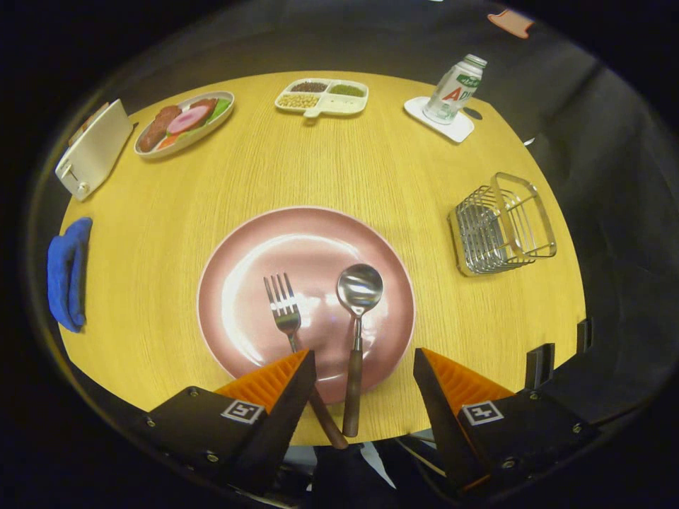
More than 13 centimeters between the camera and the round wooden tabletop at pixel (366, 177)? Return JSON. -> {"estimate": true}
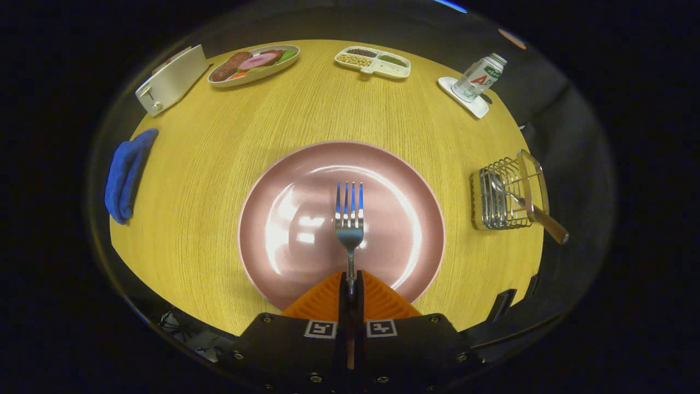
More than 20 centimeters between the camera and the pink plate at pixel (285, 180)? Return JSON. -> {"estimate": false}
